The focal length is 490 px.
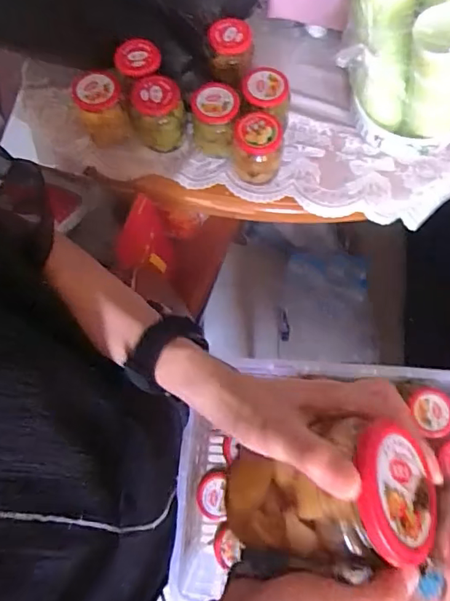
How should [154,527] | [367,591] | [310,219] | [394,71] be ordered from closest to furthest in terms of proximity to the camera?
[367,591], [154,527], [394,71], [310,219]

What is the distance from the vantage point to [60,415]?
11.92 inches

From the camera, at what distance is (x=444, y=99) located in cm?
65.4

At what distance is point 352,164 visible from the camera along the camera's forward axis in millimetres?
813

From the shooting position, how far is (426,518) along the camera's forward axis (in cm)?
28.4

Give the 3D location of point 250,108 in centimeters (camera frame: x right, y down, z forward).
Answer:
(4.1, -30.1, 73.6)

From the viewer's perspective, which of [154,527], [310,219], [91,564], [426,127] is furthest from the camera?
[310,219]

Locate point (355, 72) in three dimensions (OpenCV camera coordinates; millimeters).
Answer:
(204, -357, 720)

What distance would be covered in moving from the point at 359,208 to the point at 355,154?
0.337 feet

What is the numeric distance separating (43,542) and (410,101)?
0.681 meters

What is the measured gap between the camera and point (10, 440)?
0.262 m

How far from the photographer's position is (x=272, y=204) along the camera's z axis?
0.802 metres

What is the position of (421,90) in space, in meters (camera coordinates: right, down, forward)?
(0.280, -0.300, 0.651)

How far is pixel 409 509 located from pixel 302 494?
0.058 m

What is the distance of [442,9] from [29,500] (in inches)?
26.96

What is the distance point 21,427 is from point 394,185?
0.713 metres

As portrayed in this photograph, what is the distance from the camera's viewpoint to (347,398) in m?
0.319

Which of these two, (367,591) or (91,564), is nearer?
(367,591)

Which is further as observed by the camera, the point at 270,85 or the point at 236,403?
the point at 270,85

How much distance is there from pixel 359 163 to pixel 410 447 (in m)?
0.628

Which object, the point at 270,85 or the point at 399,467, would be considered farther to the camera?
the point at 270,85

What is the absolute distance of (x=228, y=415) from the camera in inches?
12.51

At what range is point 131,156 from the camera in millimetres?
844
